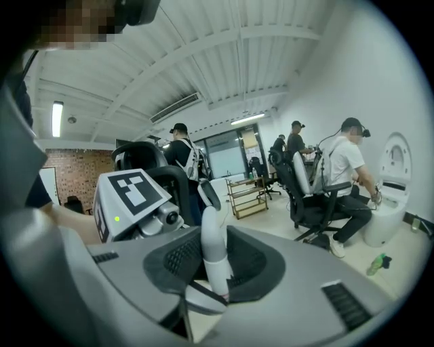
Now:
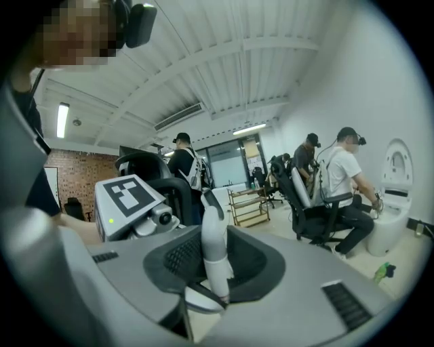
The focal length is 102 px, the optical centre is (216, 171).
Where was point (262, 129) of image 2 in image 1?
[260, 119]
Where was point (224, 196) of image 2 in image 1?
[223, 186]
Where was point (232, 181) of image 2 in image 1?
[230, 172]
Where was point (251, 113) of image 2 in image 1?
[250, 103]
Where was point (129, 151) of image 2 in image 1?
[125, 143]
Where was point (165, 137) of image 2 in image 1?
[161, 129]
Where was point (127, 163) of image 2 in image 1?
[123, 154]
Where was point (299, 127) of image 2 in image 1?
[298, 117]
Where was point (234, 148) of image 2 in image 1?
[233, 139]
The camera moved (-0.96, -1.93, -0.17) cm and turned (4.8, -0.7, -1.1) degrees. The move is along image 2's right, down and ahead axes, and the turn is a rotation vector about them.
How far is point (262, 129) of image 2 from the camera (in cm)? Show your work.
In image 1: (260, 119)
Lens distortion: too large to triangulate
Estimated depth ≈ 403.2 cm
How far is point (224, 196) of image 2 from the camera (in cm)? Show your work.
In image 1: (223, 186)
Lens distortion: small
Corrected for the turn = (223, 186) rotated by (-4.8, 0.7, 1.1) degrees = (224, 195)
Shift in y = 195 - 196 = -1 px, too small to triangulate
Estimated depth ≈ 388.8 cm
